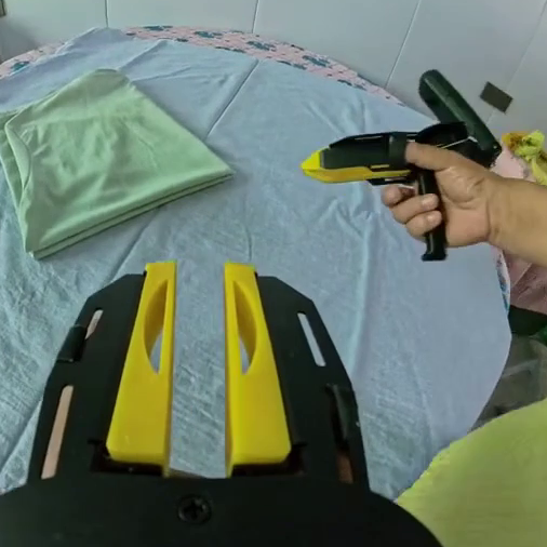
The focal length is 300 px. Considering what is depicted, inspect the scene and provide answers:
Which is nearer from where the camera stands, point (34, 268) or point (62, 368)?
point (62, 368)

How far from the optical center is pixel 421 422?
0.333 meters

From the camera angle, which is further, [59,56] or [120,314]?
[59,56]

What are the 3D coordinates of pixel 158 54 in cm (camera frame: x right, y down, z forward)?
(-28.2, -61.2, 67.4)

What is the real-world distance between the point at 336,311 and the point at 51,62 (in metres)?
0.896

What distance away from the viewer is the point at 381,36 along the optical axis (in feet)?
3.224

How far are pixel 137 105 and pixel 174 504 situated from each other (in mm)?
606

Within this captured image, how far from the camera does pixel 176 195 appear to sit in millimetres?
392

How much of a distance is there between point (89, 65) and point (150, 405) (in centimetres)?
87.7

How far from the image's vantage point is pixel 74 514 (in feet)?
0.119

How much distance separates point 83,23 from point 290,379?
148.4 cm

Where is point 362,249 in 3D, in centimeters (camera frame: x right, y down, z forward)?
(13.2, -3.5, 44.7)

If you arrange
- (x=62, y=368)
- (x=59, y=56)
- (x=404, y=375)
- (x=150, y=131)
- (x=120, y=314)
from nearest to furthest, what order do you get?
(x=62, y=368) < (x=120, y=314) < (x=404, y=375) < (x=150, y=131) < (x=59, y=56)

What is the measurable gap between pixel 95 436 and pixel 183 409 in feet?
0.765

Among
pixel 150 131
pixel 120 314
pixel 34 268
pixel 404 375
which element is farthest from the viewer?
pixel 150 131

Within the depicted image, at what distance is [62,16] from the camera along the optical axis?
0.771 meters

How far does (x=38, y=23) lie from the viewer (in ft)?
2.483

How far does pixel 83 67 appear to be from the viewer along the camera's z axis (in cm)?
56.8

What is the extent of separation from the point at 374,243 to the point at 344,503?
44.1cm

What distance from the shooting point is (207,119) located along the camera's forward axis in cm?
52.6

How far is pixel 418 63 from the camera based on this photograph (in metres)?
1.066

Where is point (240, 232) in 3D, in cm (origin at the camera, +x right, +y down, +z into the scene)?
(-4.2, -5.3, 39.6)

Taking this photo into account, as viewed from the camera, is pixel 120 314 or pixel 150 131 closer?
pixel 120 314
